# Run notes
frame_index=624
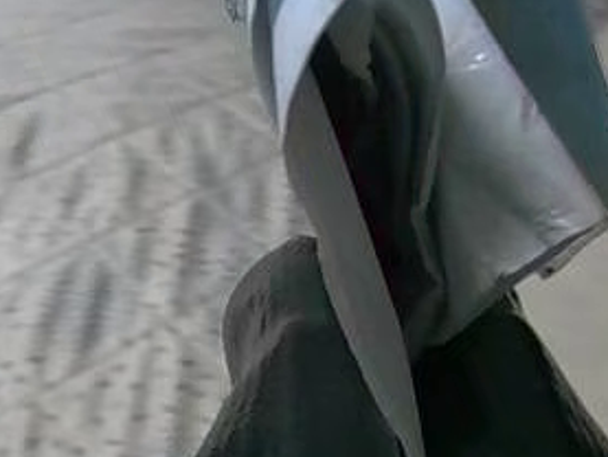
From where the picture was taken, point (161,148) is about 70.8 centimetres away.
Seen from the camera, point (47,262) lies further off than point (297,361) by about 54.3 centimetres.
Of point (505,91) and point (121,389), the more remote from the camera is point (121,389).
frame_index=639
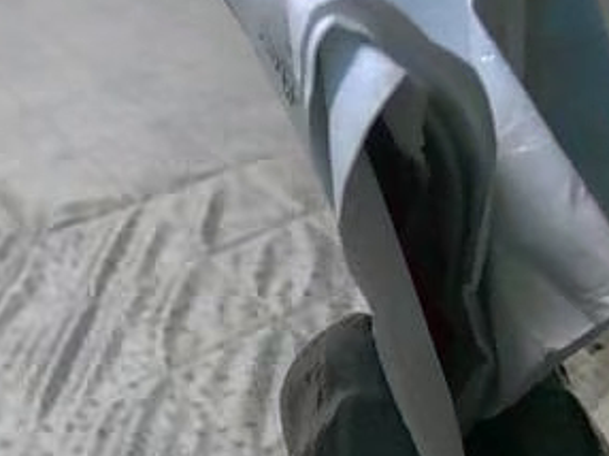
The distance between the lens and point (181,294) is 65.2 centimetres.
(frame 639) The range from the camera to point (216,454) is 53.0 centimetres.
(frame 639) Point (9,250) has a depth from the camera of 69.1 centimetres.
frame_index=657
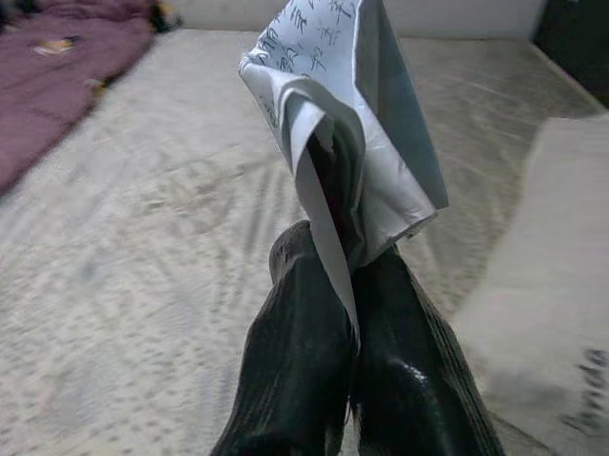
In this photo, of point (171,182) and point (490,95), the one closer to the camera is point (171,182).
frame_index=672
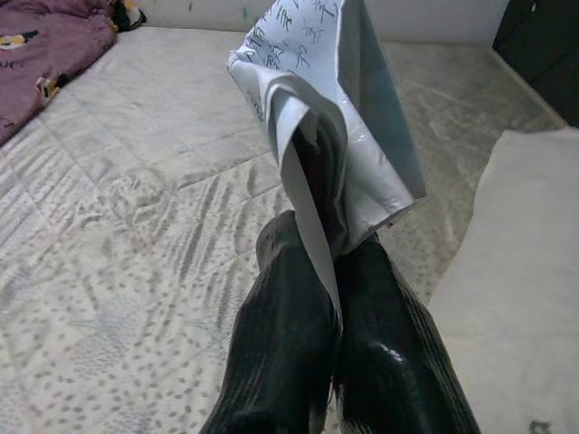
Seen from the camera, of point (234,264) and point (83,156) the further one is point (83,156).
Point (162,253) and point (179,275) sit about 5.0 centimetres from each other.
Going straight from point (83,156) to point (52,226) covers 18.6 centimetres.
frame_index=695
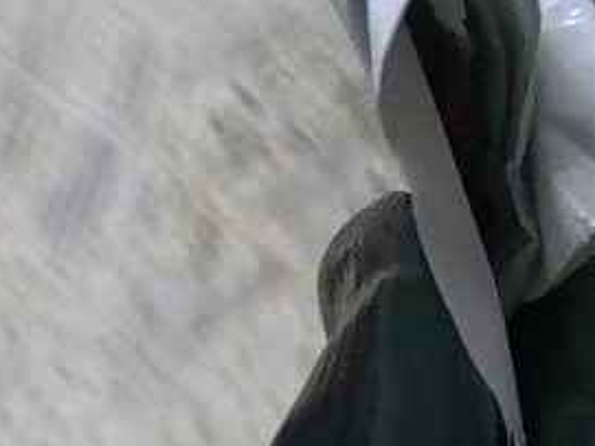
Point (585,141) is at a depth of 6.2 centimetres.
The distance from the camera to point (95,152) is 61.3 centimetres.
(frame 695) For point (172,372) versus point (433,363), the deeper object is point (172,372).
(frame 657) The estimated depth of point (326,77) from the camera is 8.5 centimetres.
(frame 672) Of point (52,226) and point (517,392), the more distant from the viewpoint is point (52,226).
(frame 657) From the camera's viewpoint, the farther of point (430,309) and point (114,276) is point (114,276).
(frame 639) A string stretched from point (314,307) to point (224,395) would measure 10.8 centimetres.
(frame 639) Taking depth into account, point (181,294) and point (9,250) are 14.7 centimetres apart.
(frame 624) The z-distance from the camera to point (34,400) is 51.8 centimetres.
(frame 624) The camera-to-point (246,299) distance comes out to 7.7 centimetres.
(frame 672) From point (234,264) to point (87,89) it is 67.6 centimetres.
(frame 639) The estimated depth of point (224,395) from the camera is 57.0 centimetres.
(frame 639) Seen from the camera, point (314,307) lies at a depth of 64.3 centimetres.
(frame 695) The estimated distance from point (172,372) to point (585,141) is 44.5 centimetres.
